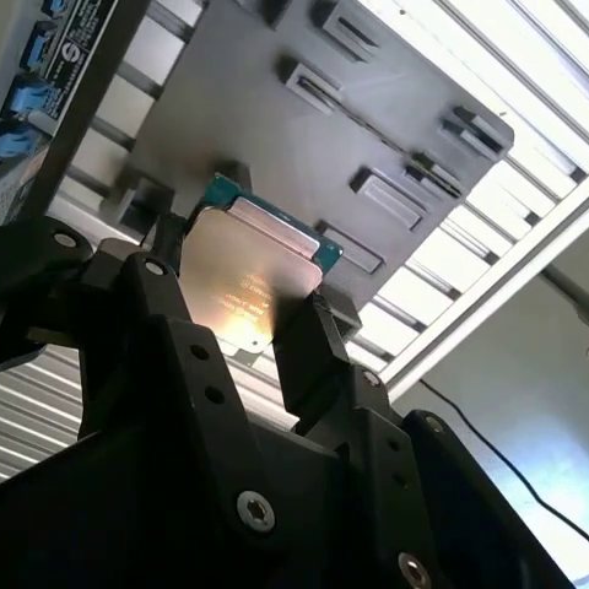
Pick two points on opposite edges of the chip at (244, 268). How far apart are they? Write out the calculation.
True size ~ 3.7 cm
Edges: (184, 229), (290, 299)
Size in the image = sqrt((290 - 184)**2 + (299 - 229)**2) = 127 px
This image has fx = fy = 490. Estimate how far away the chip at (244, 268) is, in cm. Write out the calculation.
Depth = focal length * true size / size in the image = 490 * 3.7 / 127 = 14.3 cm
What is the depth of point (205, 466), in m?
0.064
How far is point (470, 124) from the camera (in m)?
0.301
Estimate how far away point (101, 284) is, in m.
0.105
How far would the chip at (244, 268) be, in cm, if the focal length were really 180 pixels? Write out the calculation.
Depth = focal length * true size / size in the image = 180 * 3.7 / 127 = 5.2 cm
